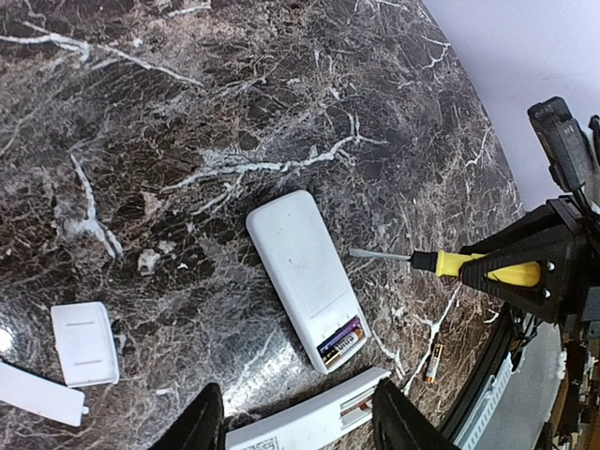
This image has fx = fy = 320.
Scanning the camera image from right to left, does the yellow screwdriver near [442, 262] show up later than the gripper?
No.
To move the yellow screwdriver near [442, 262] toward the middle of the image, do I slide it left or right?
Left.
